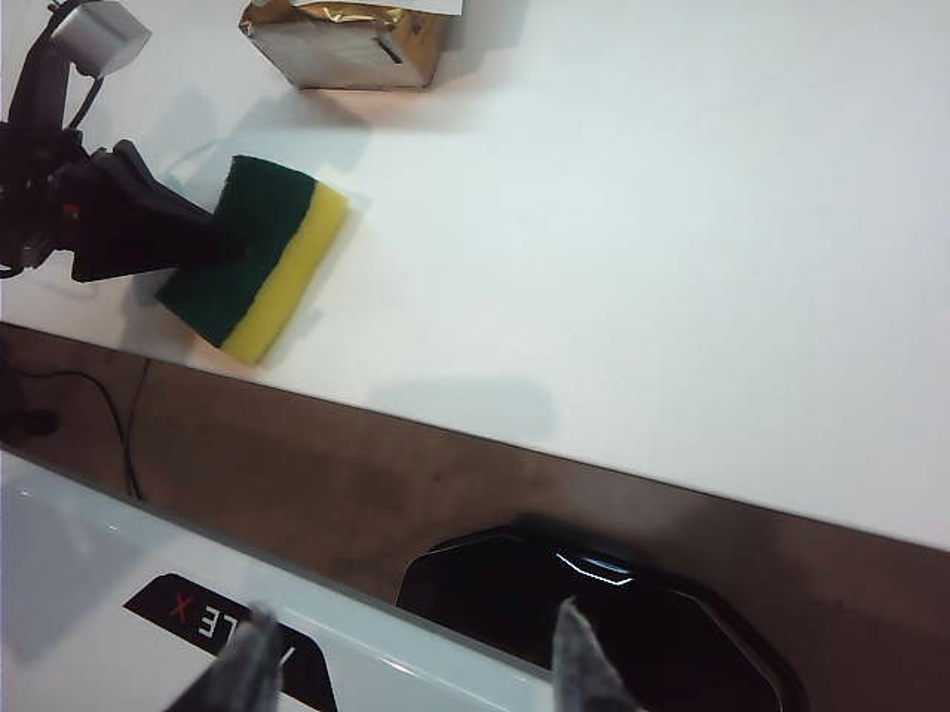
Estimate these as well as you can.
Q: Along the approach direction, how far is the gold tissue pack at pixel (328,45) past the fingertips, in inches?
A: Moving straight along its axis, the tool tip reaches the level of the gold tissue pack at pixel (328,45) after 12.7 in.
Q: Along the approach direction, how far is the sponge at pixel (285,215) past the fingertips, in inches?
A: Moving straight along its axis, the tool tip reaches the level of the sponge at pixel (285,215) after 10.9 in.
Q: How much higher or lower than the tool line is the gold tissue pack at pixel (328,45), as seen by the wrist camera, in inches?
A: Relative to where the jaws point in the wrist view, the gold tissue pack at pixel (328,45) is 1.3 in up.
Q: Does the end effector have to travel left to line up with the sponge at pixel (285,215)? Reply YES or NO.
A: YES.
Q: How far apart sideways are the gripper tips and the gold tissue pack at pixel (328,45), and in what direction, in inches?
A: To line the gripper up with the gold tissue pack at pixel (328,45), it needs to move 3.1 in to the left.
